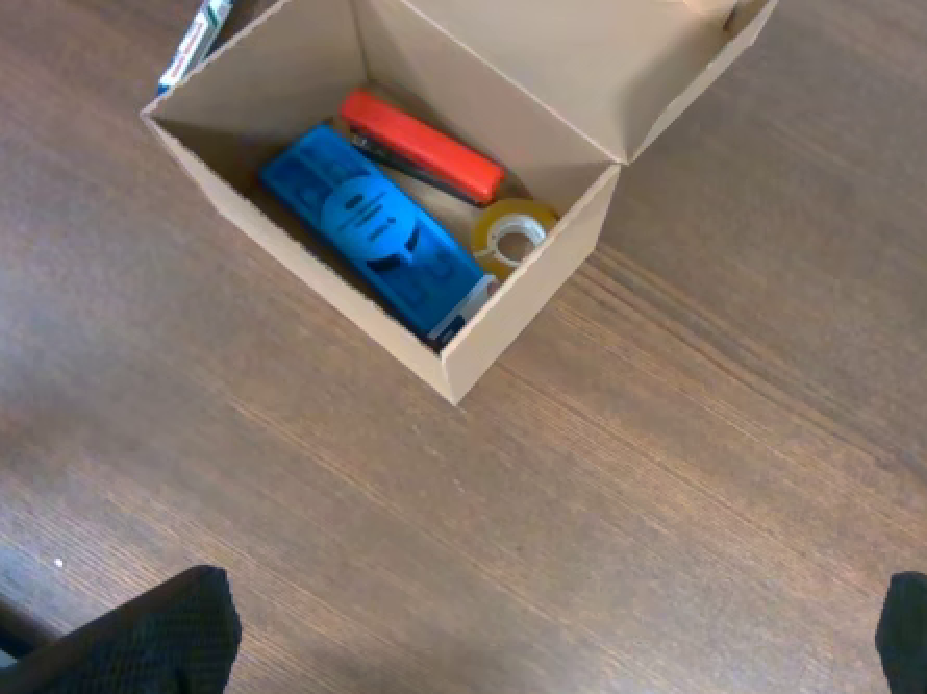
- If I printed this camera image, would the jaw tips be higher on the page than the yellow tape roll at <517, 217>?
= no
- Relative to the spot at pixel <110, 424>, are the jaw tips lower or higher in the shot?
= lower
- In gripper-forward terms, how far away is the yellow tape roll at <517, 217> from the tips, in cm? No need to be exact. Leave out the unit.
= 34
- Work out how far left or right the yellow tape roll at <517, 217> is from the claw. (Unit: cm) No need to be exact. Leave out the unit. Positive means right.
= -3
